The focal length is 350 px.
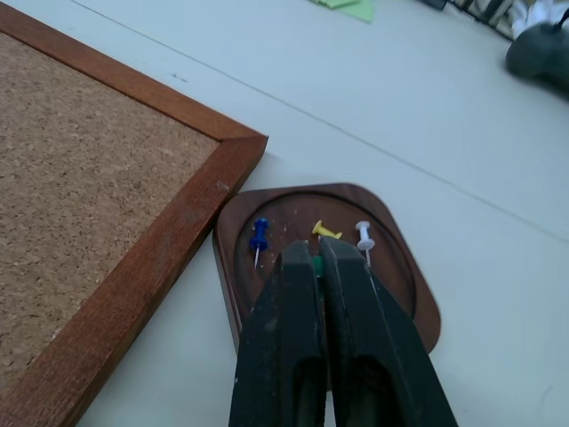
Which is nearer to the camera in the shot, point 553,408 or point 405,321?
point 405,321

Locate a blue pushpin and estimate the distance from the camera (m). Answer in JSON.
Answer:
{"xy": [259, 238], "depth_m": 0.152}

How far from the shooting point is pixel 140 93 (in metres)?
0.183

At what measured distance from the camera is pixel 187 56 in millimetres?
243

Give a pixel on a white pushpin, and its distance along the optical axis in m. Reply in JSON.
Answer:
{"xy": [364, 235], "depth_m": 0.167}

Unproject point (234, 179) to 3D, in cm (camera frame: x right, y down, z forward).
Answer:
(-2.2, -1.6, 16.6)

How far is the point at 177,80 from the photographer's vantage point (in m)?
0.222

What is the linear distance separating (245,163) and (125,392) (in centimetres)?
10.8

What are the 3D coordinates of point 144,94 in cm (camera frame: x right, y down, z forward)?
(-7.1, -6.3, 18.4)

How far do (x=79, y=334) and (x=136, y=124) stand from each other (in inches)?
4.04

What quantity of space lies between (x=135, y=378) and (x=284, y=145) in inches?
5.72

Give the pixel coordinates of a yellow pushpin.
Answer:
[324,231]

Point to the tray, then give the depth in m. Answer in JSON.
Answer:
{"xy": [404, 268], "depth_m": 0.167}

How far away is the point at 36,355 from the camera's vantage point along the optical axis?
0.106 m

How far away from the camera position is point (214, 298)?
0.146 m

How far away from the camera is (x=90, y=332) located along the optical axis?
112 mm

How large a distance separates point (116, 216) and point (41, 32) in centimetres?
13.1

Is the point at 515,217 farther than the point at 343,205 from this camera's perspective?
Yes

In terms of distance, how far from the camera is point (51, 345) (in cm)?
10.8

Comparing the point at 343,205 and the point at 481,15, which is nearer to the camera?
the point at 343,205

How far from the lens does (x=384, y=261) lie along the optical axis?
16.6cm
